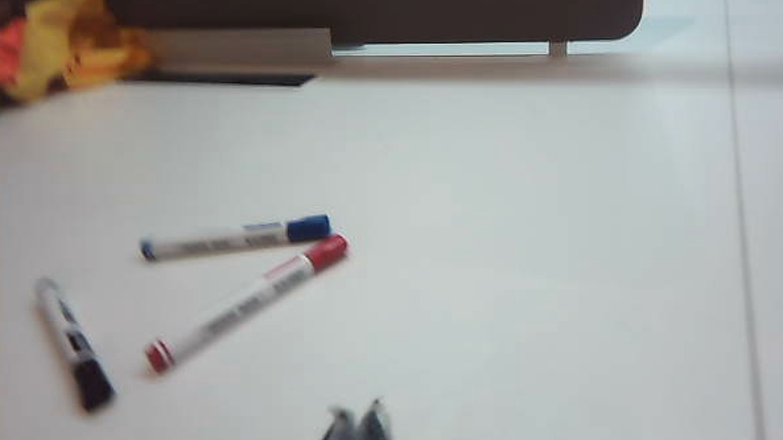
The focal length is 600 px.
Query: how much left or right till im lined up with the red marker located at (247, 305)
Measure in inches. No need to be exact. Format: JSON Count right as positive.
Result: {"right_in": -4}
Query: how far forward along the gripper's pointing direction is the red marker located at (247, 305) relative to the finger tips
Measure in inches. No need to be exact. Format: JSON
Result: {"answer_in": 9}
